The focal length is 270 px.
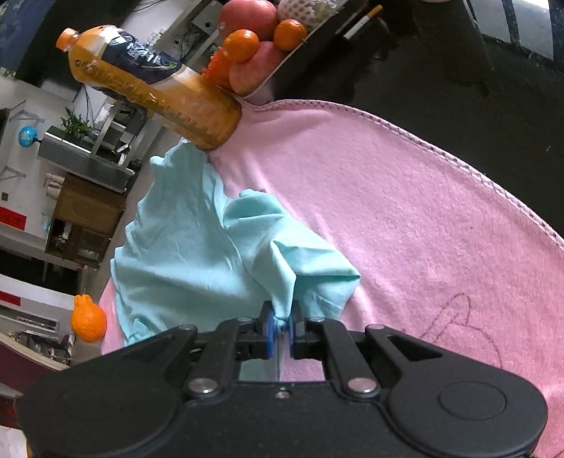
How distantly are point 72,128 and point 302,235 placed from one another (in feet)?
7.875

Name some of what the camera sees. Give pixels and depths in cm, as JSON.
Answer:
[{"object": "orange juice bottle", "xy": [150, 89], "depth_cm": 27.0}]

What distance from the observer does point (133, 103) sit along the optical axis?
0.284 metres

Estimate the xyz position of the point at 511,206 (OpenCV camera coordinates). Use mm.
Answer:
(134, -15, 116)

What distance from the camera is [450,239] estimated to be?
13.8 cm

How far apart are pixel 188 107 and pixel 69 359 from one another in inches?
166.76

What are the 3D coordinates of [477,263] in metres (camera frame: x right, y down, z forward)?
(0.110, 0.018, 0.123)

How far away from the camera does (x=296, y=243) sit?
6.57 inches

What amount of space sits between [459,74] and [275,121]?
0.648ft

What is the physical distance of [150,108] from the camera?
29.1cm

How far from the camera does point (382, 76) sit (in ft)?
0.707

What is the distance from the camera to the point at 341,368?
0.061 meters

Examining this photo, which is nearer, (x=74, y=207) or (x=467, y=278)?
(x=467, y=278)

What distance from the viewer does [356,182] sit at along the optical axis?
19.7cm

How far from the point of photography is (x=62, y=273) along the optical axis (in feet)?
9.648

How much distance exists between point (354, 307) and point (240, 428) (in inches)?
5.07

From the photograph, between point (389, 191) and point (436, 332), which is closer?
point (436, 332)

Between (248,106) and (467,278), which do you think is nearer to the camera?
(467,278)
